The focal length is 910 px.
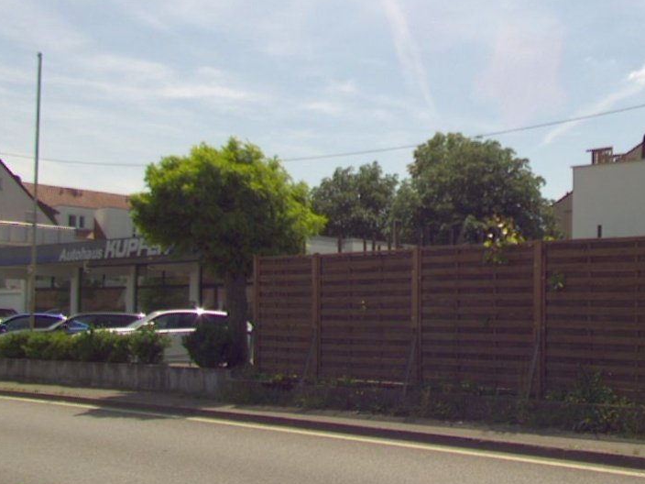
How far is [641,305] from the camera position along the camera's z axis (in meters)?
9.80

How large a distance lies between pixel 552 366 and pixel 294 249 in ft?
23.3

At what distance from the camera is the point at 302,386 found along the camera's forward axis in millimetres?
12991

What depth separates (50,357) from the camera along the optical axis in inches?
751

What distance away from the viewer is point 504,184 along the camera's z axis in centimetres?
5260

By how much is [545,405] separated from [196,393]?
686cm

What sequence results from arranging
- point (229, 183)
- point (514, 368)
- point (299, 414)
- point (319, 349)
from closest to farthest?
point (514, 368) < point (299, 414) < point (319, 349) < point (229, 183)

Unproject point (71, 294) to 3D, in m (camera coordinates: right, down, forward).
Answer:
(-10.92, 2.27, 40.99)

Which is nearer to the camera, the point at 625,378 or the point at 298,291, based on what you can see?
the point at 625,378

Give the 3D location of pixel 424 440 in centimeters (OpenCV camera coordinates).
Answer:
(111, 210, 981)

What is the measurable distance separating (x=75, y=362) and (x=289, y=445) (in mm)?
9490

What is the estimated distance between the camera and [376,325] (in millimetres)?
12391

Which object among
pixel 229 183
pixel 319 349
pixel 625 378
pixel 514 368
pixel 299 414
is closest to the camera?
pixel 625 378

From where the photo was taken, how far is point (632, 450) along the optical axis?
27.6 ft

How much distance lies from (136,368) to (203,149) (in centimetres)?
400

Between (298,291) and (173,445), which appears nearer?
(173,445)

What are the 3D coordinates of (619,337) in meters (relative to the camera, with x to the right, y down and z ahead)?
(3.30, 1.03, 9.89)

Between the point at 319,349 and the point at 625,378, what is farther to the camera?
the point at 319,349

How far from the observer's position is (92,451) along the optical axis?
32.8 ft

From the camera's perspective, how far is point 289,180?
16992 millimetres

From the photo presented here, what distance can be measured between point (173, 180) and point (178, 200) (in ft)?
1.15

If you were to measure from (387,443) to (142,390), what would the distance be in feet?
24.7

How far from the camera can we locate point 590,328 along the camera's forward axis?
33.3ft
